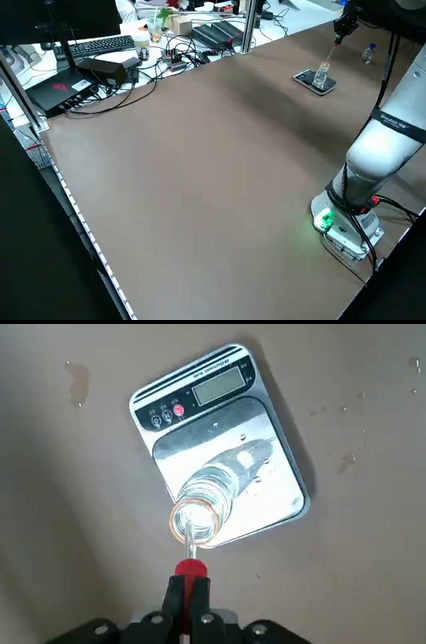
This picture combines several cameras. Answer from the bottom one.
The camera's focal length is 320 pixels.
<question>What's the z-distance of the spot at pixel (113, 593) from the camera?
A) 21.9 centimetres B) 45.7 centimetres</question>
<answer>B)</answer>
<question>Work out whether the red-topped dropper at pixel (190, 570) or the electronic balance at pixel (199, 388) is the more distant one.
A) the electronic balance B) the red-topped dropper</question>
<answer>A)</answer>
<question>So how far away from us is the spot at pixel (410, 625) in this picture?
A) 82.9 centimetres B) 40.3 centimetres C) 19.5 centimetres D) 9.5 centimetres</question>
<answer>B)</answer>
